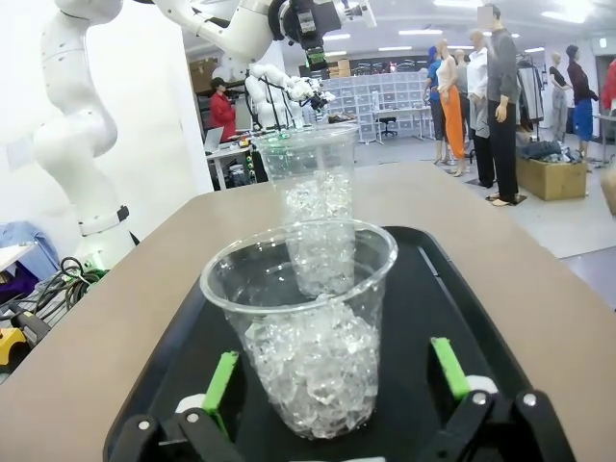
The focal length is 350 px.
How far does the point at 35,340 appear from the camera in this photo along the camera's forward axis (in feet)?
1.618

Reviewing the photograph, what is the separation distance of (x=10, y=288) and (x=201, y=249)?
2.236m

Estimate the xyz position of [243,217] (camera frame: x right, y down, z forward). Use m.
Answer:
(-0.104, -0.045, 0.615)

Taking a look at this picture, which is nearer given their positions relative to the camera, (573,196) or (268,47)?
(268,47)

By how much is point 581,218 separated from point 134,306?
3.200 m

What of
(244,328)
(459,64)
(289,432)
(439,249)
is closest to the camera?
(244,328)

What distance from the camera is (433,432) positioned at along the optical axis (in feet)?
0.517

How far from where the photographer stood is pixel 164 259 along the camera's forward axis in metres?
0.488

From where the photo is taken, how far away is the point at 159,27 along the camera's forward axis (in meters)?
1.460

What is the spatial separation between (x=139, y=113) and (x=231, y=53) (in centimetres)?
128.4

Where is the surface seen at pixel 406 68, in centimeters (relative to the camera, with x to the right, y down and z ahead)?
(170.3, -281.0, 504.9)

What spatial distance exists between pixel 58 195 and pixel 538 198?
400.4cm

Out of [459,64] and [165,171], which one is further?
[459,64]

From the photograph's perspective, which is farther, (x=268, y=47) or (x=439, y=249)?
(x=268, y=47)

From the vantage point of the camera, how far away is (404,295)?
11.05 inches

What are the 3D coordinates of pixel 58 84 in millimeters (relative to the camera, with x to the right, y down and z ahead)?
(-506, -329, 552)

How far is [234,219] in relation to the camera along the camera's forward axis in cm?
60.8

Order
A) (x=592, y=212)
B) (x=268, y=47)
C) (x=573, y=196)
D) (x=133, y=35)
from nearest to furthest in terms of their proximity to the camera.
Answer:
(x=268, y=47), (x=133, y=35), (x=592, y=212), (x=573, y=196)

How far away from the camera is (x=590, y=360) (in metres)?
0.160

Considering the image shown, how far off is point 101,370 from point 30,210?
239.8 centimetres

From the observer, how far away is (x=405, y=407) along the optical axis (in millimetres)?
178

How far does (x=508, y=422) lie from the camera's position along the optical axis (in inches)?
3.15

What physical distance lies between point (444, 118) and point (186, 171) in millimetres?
3902
